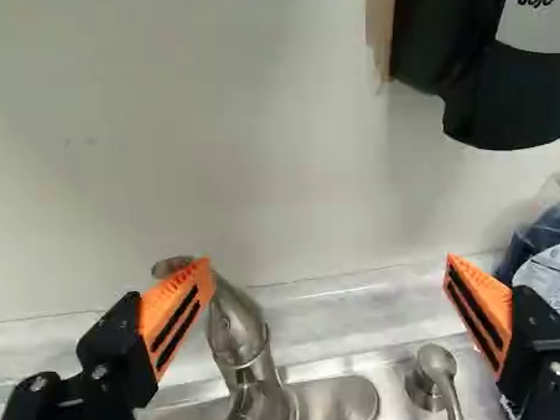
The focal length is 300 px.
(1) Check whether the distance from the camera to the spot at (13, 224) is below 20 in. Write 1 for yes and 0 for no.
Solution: 1
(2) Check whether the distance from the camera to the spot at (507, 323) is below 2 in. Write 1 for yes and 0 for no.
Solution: 0
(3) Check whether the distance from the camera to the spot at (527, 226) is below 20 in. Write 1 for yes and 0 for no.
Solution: 1
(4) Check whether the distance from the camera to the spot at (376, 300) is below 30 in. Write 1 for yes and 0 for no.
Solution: 1
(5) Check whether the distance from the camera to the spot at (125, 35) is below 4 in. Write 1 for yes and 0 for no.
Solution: 0
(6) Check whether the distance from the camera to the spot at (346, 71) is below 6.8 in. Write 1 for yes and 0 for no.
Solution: 0
